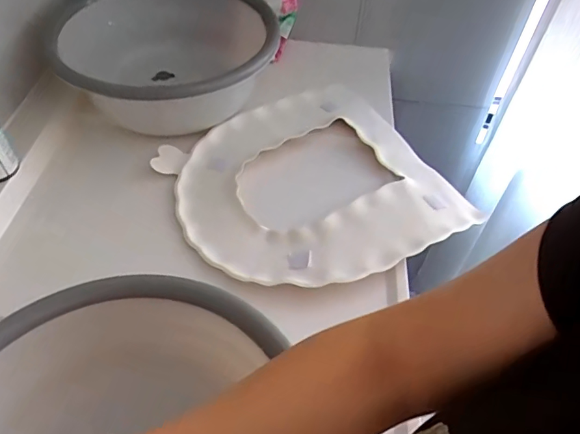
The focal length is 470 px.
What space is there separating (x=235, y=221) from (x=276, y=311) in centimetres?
16.8

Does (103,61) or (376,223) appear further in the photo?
(103,61)

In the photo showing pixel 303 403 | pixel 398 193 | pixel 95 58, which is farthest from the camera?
pixel 95 58

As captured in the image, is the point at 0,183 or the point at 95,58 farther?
the point at 95,58

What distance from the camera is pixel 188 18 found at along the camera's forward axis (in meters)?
0.859

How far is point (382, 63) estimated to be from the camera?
40.02 inches

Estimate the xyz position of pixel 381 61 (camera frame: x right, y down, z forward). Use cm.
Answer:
(19.6, -33.5, 100.7)

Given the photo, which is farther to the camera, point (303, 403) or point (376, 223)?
point (376, 223)

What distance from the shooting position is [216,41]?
868mm

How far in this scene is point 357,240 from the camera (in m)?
0.627

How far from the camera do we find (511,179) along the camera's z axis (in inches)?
43.00

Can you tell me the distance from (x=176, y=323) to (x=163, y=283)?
0.208 feet

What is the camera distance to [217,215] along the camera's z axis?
2.233 feet

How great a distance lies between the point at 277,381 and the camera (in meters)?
0.338

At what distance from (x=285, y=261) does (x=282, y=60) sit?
0.540 metres

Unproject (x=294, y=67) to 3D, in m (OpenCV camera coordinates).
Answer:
(0.011, -0.330, 1.036)

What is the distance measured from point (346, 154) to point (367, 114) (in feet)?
0.342

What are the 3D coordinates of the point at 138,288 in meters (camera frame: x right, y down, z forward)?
(-0.157, 0.074, 0.485)

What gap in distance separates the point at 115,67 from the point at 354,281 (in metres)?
0.659

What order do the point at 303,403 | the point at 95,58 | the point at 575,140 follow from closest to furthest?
the point at 303,403
the point at 95,58
the point at 575,140

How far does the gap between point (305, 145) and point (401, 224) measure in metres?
0.200

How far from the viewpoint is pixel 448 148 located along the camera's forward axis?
1121 mm

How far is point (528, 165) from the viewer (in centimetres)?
106.7
